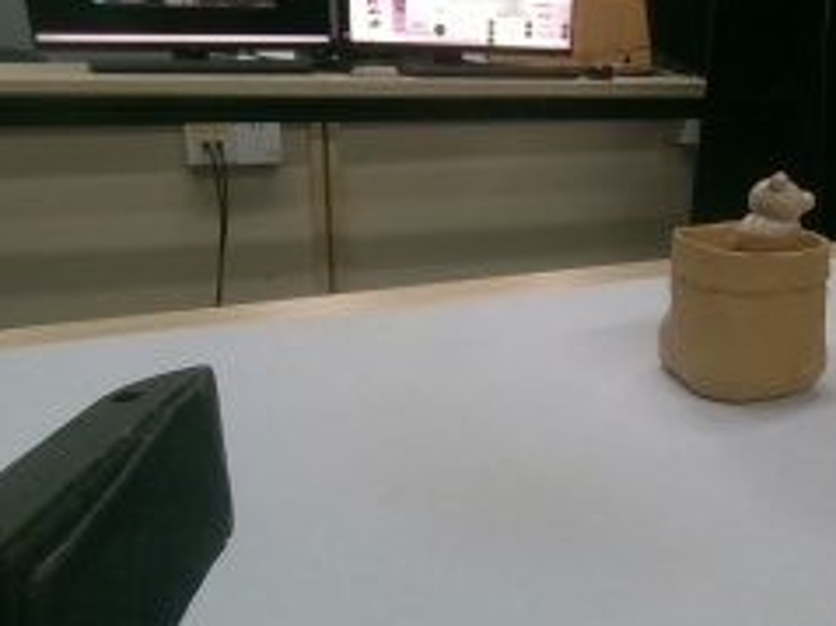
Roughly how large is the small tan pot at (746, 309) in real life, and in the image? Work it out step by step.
Actual span ≈ 7.6 cm
Edges: (670, 310), (824, 318)
Apparent span = √((824 − 670)² + (318 − 310)²) = 154 px
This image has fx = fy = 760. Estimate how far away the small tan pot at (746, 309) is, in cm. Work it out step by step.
Distance = focal length × actual span ÷ apparent span = 760 × 7.6 ÷ 154 = 37.5 cm
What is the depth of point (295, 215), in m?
1.524
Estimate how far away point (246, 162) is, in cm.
143.7
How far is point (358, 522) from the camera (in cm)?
28.4
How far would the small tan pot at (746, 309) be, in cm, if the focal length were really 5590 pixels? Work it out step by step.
Distance = focal length × actual span ÷ apparent span = 5590 × 7.6 ÷ 154 = 275.9 cm
